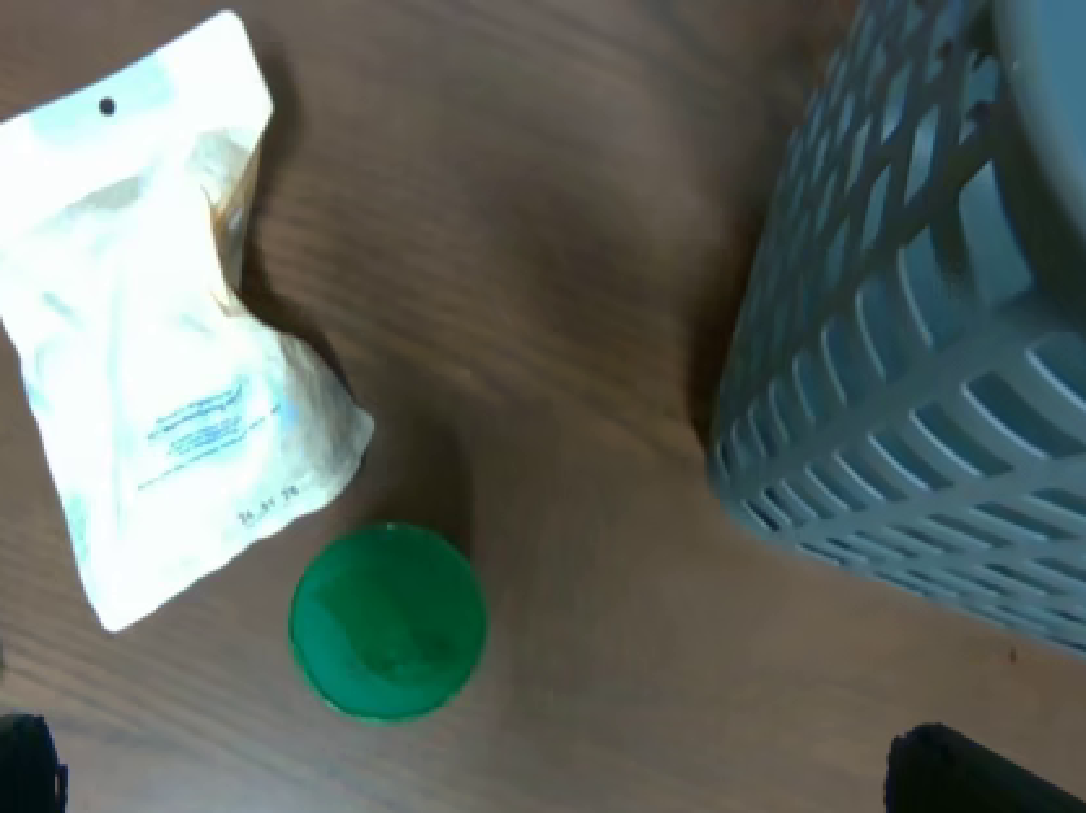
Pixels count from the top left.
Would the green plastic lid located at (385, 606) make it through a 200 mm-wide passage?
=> Yes
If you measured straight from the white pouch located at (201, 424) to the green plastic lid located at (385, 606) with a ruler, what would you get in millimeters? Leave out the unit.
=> 114
